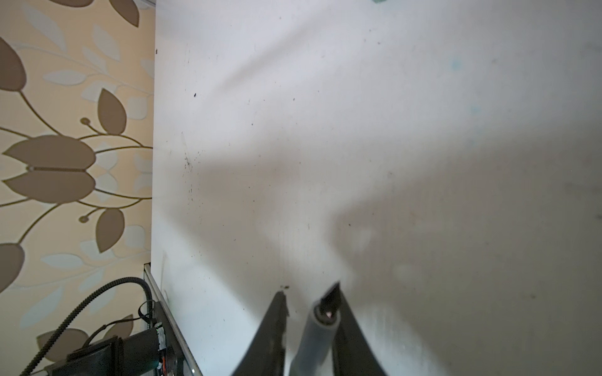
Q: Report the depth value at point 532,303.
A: Looks like 0.069 m.
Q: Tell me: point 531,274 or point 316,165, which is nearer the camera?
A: It looks like point 531,274 is nearer.
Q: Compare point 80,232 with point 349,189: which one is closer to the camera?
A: Going with point 349,189.
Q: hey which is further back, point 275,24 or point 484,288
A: Point 275,24 is deeper.
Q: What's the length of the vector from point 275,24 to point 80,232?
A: approx 0.706 m
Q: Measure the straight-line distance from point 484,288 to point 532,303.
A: Looks like 0.012 m.
